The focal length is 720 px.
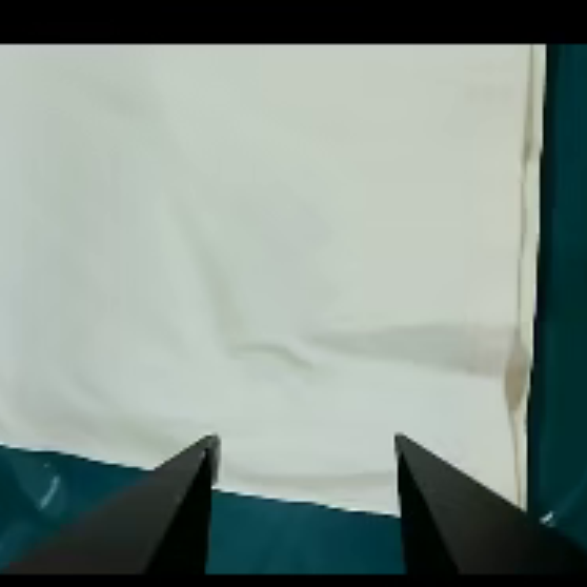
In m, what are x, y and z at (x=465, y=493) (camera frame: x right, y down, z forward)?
(0.031, 0.036, 0.129)

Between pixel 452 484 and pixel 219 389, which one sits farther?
pixel 219 389

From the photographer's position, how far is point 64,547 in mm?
108

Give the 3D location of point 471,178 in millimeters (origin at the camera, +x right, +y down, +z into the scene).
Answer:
(73, -47, 303)

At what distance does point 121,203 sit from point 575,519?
259 mm

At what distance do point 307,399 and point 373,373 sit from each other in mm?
36

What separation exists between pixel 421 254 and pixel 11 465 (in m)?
0.282

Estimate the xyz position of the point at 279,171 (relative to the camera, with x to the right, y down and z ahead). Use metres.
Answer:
(-0.007, -0.055, 0.333)

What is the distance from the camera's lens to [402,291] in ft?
1.049

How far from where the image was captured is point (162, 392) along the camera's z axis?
377 millimetres

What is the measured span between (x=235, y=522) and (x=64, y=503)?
0.113 metres

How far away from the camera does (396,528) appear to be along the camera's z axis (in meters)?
0.345

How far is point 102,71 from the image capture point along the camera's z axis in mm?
356

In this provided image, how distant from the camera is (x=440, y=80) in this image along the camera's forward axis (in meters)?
0.302

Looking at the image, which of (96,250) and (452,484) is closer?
(452,484)

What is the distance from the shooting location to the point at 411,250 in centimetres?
31.5

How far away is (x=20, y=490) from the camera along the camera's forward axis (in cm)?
43.0

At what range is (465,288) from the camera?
310 mm

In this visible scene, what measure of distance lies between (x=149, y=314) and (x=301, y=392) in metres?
0.090

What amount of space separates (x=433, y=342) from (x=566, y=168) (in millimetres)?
88
